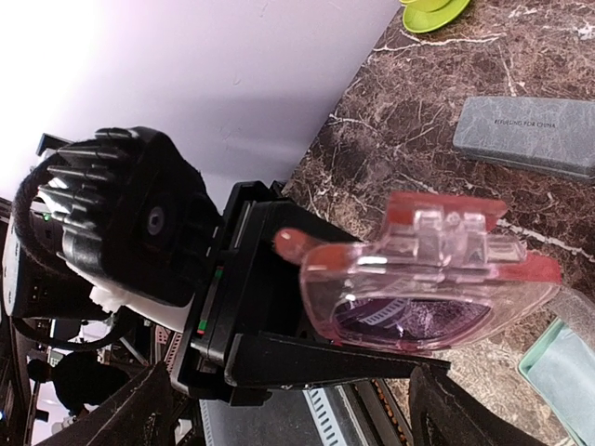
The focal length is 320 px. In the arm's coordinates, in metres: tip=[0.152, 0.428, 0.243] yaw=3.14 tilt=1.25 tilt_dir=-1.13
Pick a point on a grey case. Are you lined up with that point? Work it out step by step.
Grey case: at (534, 134)
Spot straight below the gripper: (312, 386)
Error right in the picture ≈ 0.106 m
Error up in the picture ≈ 0.180 m
Picture right, in the arm's axes = (cos(yaw), sin(yaw)) = (cos(3.14), sin(3.14)) = (-1.000, 0.002)
Picture up, in the arm's axes = (-sin(yaw), cos(yaw)) = (-0.002, -1.000)
Move = error right · picture right + error up · picture up = 0.106 · (-1.000, 0.002) + 0.180 · (-0.002, -1.000) = (-0.106, -0.180) m
New position = tip + move = (0.152, 0.428) + (-0.106, -0.180) = (0.046, 0.248) m
Distance to move = √((-0.106)² + (-0.180)²) = 0.209 m
Lined up (within 0.02 m)? 0.209 ≥ 0.02, so no
